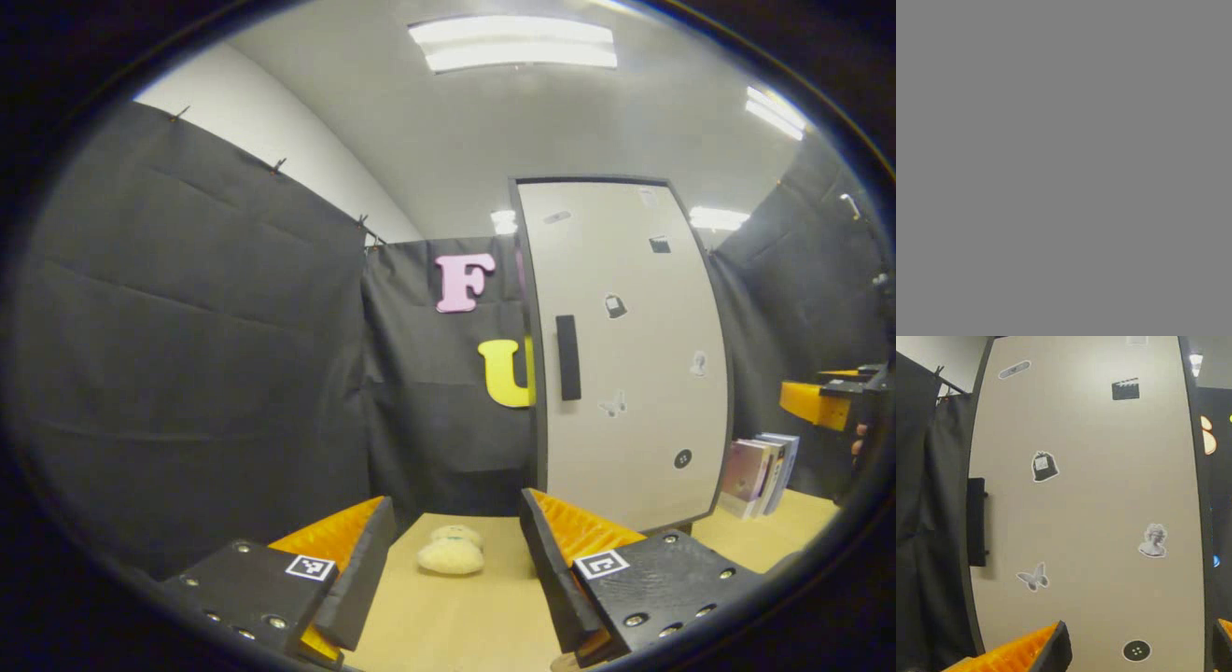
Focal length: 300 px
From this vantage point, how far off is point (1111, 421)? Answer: approximately 0.398 m
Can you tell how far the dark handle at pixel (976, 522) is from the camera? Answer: approximately 0.423 m
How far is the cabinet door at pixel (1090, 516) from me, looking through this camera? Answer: approximately 0.391 m
